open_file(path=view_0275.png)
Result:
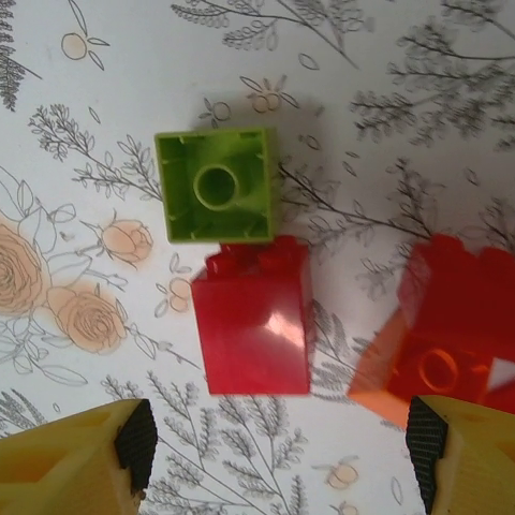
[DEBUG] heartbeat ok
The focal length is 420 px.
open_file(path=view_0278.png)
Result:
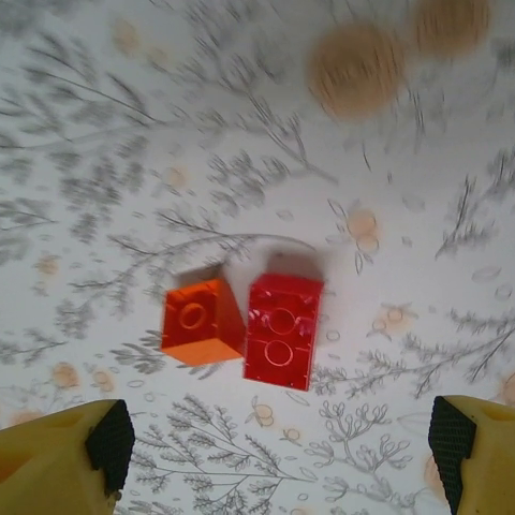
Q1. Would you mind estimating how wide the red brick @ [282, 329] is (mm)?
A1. 31

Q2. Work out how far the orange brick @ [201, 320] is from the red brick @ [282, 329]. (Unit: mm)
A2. 39

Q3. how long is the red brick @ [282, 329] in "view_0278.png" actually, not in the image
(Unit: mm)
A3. 51

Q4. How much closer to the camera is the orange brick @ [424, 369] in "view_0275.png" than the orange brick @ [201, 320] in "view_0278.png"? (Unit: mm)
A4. 69

